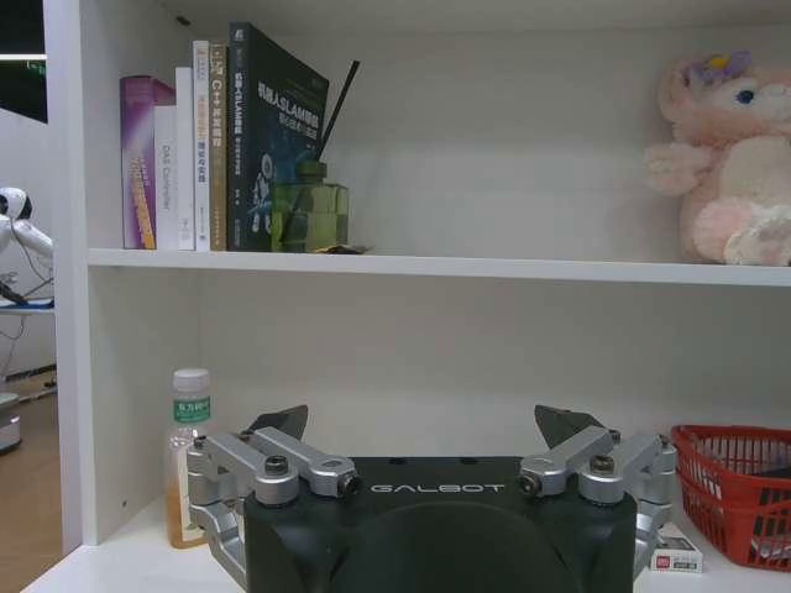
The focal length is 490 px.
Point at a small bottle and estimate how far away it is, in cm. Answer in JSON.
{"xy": [190, 382], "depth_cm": 55.9}
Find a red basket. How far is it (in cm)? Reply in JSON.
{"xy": [739, 509], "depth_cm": 54.2}
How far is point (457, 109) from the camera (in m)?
0.70
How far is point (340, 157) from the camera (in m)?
0.73
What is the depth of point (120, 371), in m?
0.59
